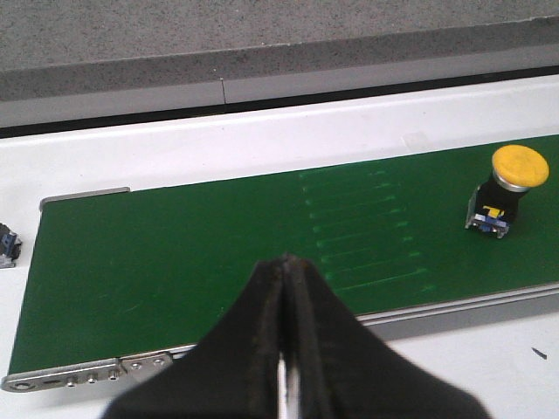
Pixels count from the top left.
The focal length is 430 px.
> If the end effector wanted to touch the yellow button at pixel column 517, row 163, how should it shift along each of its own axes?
Right by 7.2 inches, down by 0.9 inches, forward by 8.6 inches.
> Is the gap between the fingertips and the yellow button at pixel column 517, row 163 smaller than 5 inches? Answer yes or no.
No.
